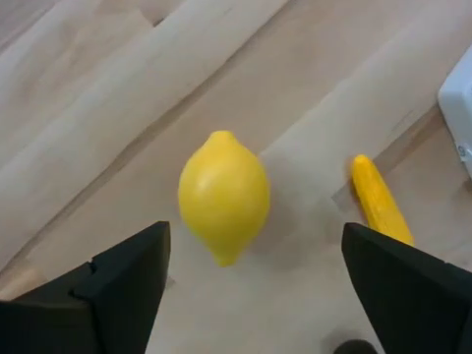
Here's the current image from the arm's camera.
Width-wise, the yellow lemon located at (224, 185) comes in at 5 centimetres.
